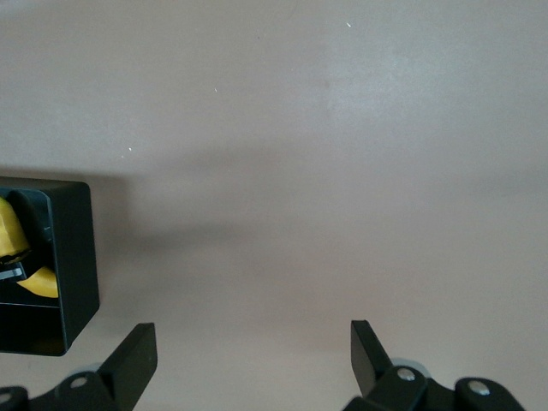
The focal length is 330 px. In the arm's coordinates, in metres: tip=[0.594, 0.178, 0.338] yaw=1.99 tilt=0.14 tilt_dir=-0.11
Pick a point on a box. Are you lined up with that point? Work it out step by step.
Box: at (73, 265)
Where the gripper would land: (283, 191)
Error right in the image ≈ -0.296 m
Error up in the image ≈ -0.095 m
Image right, in the arm's axes = (cos(yaw), sin(yaw)) = (cos(1.99), sin(1.99)) = (-0.407, 0.913)
Image up, in the arm's axes = (-sin(yaw), cos(yaw)) = (-0.913, -0.407)
Move = error right * image right + error up * image up = -0.296 * (-0.407, 0.913) + (-0.095) * (-0.913, -0.407) = (0.207, -0.232) m
New position = tip + move = (0.594, 0.178) + (0.207, -0.232) = (0.801, -0.054) m
Distance to move = sqrt(0.207^2 + (-0.232)^2) = 0.311 m
Lined up (within 0.02 m)? 0.311 >= 0.02, so no
